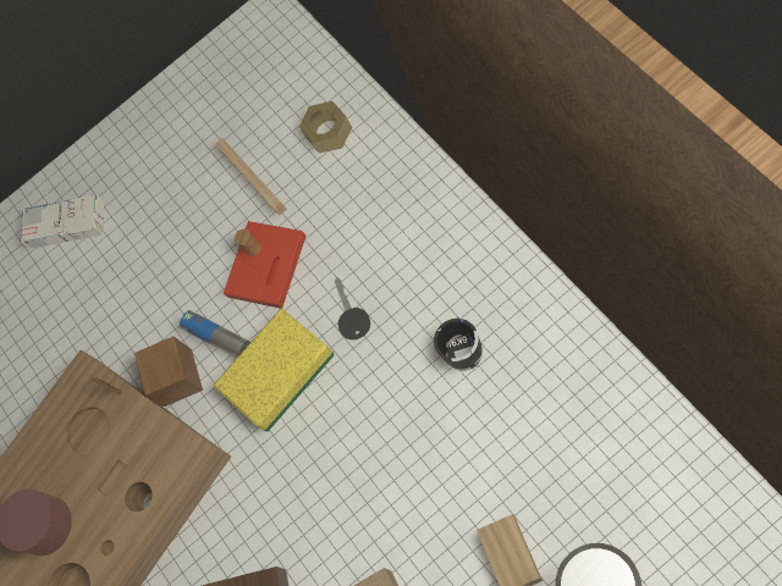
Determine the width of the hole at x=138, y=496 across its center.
2.4 cm
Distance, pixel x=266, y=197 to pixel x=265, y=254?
5.4 cm
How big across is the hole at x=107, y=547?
1.2 cm
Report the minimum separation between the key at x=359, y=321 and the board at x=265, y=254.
4.0 cm
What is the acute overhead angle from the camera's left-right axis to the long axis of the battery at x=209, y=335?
30 degrees
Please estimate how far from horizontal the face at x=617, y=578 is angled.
0 degrees
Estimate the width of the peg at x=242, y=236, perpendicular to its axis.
1.5 cm
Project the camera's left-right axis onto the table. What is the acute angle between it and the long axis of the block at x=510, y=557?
69 degrees
